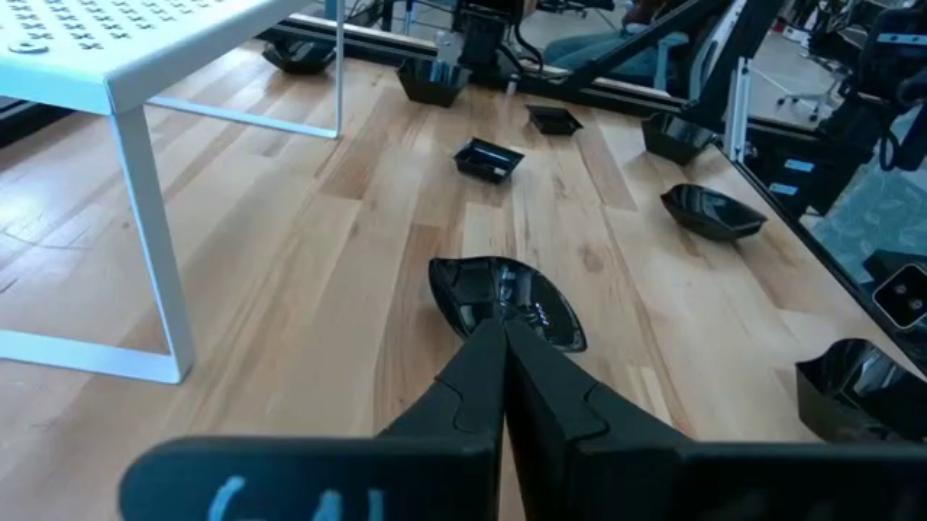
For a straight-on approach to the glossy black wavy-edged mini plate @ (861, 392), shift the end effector 0.235 m right and 0.119 m down.
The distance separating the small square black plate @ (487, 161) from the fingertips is 0.383 m.
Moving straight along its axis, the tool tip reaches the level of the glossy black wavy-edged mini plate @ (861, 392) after 0.149 m.
